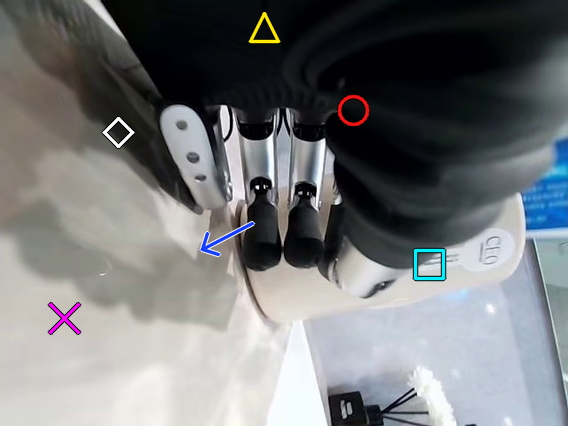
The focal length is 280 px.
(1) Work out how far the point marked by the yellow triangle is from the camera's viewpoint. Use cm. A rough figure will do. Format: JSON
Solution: {"value_cm": 5}
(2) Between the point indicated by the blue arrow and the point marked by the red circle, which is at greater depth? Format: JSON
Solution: {"value": "point indicated by the blue arrow"}
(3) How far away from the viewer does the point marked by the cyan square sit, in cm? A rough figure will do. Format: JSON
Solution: {"value_cm": 15}
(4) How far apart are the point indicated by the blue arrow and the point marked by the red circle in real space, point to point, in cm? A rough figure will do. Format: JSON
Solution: {"value_cm": 9}
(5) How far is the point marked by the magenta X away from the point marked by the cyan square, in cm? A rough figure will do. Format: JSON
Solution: {"value_cm": 15}
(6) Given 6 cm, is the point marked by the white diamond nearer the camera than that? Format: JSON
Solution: {"value": false}
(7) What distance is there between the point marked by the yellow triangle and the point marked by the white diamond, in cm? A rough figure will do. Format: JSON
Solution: {"value_cm": 6}
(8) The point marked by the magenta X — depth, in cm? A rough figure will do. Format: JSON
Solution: {"value_cm": 6}
